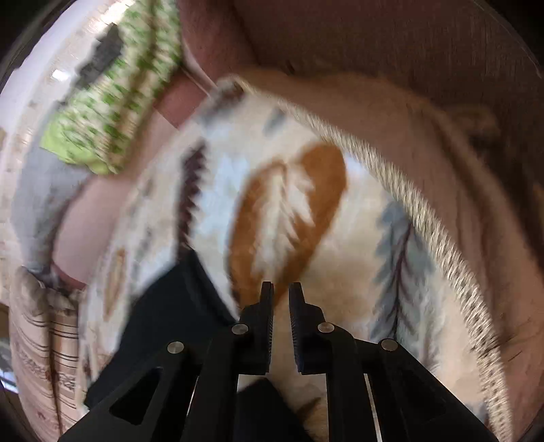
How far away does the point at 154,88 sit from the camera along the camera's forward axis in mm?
309

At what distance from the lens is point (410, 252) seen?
4.30 inches

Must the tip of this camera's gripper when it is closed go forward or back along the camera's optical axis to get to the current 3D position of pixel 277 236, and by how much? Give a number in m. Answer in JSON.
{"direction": "forward", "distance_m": 0.039}

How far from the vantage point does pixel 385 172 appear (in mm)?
135

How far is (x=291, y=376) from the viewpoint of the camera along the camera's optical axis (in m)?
0.12

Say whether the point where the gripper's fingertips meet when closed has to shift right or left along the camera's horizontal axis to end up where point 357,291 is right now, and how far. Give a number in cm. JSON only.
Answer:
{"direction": "right", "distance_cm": 4.9}

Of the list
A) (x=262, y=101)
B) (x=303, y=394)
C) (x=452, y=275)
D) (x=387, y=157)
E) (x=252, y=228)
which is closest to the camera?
(x=452, y=275)

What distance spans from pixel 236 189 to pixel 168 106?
35.5 cm

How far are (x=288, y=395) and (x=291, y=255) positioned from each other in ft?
0.34

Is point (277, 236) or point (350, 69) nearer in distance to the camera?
point (277, 236)

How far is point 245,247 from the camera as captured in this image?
0.18 meters

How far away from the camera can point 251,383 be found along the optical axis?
12.6 centimetres

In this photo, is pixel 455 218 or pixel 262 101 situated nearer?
pixel 455 218

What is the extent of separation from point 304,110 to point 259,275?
0.624ft

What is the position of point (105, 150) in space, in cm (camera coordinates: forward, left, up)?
(29.5, 35.1, 17.3)

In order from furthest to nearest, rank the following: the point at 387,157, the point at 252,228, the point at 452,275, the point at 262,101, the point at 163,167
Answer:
the point at 163,167, the point at 262,101, the point at 252,228, the point at 387,157, the point at 452,275

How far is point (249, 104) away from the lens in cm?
28.5

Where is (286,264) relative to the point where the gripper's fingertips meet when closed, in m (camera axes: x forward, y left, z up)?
(0.026, -0.006, 0.014)

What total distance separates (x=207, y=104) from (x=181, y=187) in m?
0.23

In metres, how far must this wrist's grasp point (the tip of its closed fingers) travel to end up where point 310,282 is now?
0.03

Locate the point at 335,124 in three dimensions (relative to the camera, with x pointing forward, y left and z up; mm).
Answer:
(180, -57, 107)

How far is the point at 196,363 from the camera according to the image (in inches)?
2.48

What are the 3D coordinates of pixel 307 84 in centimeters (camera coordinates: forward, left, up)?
(24.6, -4.3, 21.8)

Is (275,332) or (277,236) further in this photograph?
(277,236)

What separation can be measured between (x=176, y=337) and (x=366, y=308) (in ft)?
0.52

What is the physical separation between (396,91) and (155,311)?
347mm

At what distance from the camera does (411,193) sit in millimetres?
119
